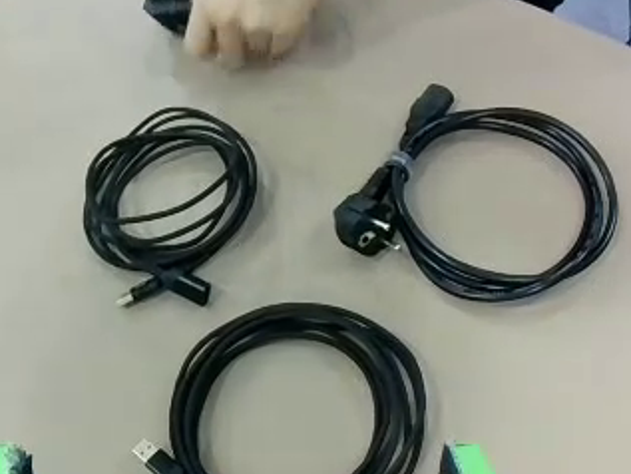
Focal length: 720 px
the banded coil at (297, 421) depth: 0.437 meters
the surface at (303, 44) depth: 0.609 meters
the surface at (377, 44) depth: 0.595 meters
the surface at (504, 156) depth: 0.516 meters
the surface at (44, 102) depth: 0.628 meters
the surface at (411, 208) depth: 0.506 meters
